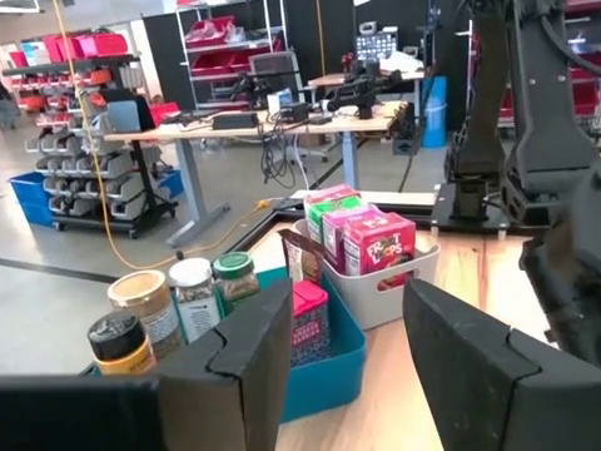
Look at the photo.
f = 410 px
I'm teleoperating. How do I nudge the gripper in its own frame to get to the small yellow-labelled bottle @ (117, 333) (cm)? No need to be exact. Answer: To land the fingertips on the small yellow-labelled bottle @ (117, 333), translate the gripper 18 centimeters left, 15 centimeters down and 20 centimeters forward.
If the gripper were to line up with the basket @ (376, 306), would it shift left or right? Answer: Horizontally, the basket @ (376, 306) is offset from the gripper to the right.
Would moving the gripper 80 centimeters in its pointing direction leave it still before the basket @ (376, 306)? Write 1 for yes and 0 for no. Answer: 0
